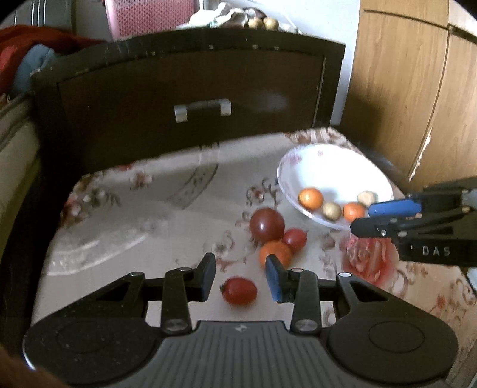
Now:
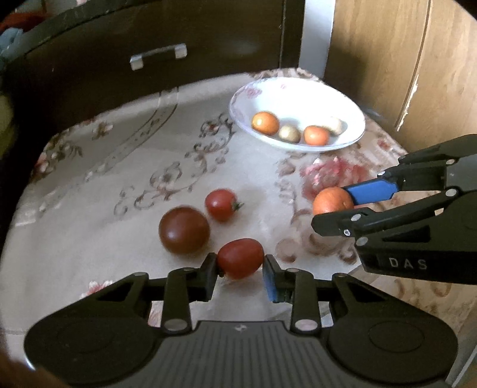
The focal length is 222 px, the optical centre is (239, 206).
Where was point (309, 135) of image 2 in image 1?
[349, 211]
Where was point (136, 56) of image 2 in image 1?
[181, 108]
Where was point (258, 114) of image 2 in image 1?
[306, 190]
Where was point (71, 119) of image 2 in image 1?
[104, 162]
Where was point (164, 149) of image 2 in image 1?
[212, 214]
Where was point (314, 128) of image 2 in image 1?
[353, 205]
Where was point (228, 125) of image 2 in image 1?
[272, 193]
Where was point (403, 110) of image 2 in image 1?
[416, 161]
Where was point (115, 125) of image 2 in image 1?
[155, 178]
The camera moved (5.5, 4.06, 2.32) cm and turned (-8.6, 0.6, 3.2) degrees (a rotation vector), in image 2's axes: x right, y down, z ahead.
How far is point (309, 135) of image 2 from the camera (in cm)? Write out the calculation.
Match in image 1: (349, 211)
Lens distortion: too large to triangulate
Depth ≈ 22.6 cm
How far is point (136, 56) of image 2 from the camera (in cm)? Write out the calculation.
Match in image 1: (181, 108)
Lens distortion: too large to triangulate
Depth ≈ 24.6 cm
